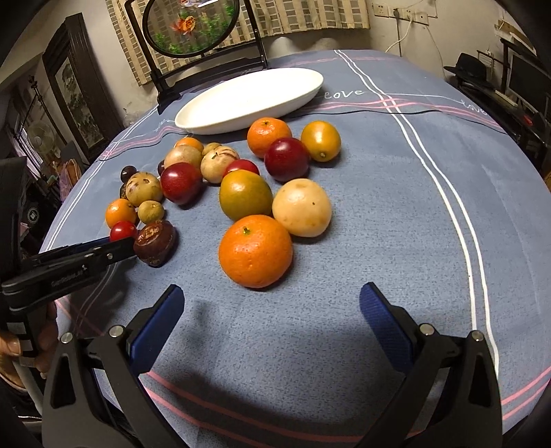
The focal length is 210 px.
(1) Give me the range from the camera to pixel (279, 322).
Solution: approximately 108 millimetres
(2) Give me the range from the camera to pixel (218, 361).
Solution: approximately 98 millimetres
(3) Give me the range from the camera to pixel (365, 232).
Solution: approximately 131 millimetres
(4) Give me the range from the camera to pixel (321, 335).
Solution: approximately 99 millimetres
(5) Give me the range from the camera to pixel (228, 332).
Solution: approximately 109 millimetres
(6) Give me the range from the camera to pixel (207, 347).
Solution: approximately 105 millimetres
